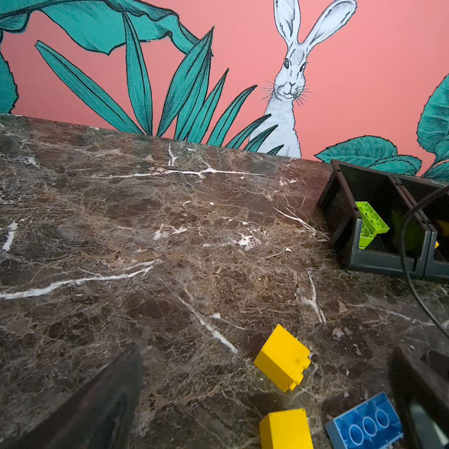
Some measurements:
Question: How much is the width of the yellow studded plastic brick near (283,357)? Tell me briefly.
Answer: I'd estimate 0.044 m.

